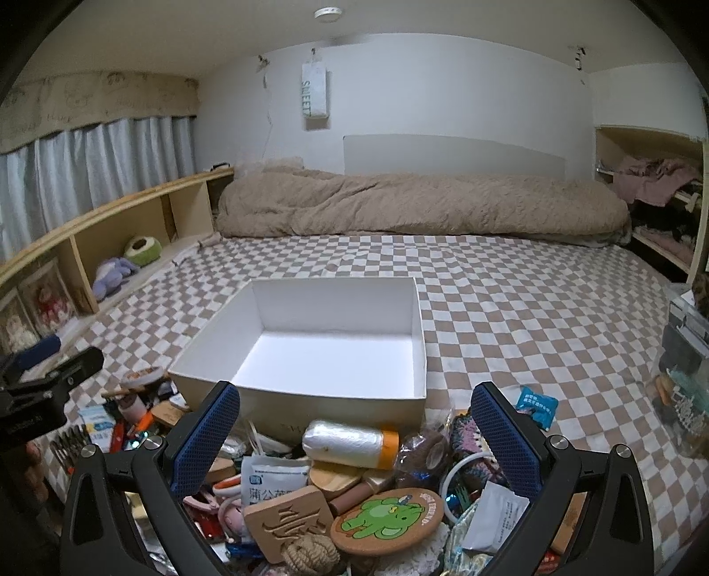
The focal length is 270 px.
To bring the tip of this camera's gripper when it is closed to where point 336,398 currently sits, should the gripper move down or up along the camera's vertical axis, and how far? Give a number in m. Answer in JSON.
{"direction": "down", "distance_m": 0.046}

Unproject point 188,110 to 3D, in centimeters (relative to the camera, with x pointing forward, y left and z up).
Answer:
(99.2, 91.8, 105.7)

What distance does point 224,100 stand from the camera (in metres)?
1.035

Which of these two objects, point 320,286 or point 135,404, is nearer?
point 135,404

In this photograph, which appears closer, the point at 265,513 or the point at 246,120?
the point at 265,513

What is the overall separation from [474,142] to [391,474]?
1.324 meters

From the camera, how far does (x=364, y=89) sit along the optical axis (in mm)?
974

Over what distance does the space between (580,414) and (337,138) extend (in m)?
1.334

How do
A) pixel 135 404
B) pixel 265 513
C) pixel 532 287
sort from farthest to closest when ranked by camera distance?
pixel 532 287 → pixel 135 404 → pixel 265 513

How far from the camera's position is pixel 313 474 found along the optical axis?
0.216m

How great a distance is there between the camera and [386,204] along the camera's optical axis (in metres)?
0.997

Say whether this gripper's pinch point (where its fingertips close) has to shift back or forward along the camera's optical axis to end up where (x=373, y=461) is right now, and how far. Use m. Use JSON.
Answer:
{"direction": "forward", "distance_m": 0.088}

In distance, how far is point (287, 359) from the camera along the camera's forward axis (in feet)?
1.499

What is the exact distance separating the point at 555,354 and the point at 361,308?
1.209 ft

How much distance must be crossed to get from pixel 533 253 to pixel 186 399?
1.005 meters

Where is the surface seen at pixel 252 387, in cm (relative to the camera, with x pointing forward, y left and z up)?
(24.4, 10.2, -8.1)

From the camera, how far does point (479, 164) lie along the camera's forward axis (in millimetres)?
1074

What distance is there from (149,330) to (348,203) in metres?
0.825

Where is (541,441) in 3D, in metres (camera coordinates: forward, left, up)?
(0.064, -0.058, -0.043)

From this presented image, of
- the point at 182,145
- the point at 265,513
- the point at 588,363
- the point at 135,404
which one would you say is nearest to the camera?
the point at 265,513

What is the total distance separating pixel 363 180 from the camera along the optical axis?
1.069 meters

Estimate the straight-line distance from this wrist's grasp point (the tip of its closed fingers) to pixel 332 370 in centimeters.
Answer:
30.8

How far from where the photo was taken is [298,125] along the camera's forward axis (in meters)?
1.102

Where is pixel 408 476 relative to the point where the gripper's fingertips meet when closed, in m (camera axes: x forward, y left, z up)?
(0.073, -0.044, -0.113)

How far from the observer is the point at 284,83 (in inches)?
38.71

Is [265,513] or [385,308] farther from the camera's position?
[385,308]

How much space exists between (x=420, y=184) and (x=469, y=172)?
0.312m
